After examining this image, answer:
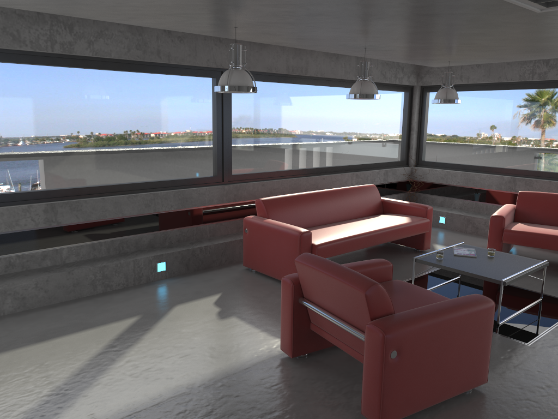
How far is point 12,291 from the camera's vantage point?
4.57 meters

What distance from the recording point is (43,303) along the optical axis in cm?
477

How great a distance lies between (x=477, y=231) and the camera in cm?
790

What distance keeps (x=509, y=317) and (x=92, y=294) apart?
4.20m

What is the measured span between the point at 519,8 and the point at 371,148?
16.7 ft

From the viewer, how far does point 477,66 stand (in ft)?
26.2

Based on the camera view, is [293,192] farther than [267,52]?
Yes

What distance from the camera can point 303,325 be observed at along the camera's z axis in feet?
12.2

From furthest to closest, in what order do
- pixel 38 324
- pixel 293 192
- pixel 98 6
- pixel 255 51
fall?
1. pixel 293 192
2. pixel 255 51
3. pixel 38 324
4. pixel 98 6

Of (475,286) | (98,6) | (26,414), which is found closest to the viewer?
(26,414)

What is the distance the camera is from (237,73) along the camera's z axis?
425cm

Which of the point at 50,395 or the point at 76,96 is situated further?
the point at 76,96

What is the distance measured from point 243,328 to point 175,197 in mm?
2205

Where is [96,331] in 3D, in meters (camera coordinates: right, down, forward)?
(-1.59, 1.07, 4.23)

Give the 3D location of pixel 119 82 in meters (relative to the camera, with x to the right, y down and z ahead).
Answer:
(-1.78, -1.42, 5.40)

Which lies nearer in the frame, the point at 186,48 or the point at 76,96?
the point at 76,96

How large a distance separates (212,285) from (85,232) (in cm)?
149

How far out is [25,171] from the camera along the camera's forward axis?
4.91 m

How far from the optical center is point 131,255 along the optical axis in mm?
5500

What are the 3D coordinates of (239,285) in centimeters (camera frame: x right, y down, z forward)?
(-44, 85, 543)

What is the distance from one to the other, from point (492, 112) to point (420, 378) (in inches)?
249

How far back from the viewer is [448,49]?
5467 millimetres

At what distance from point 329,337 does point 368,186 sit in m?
3.98
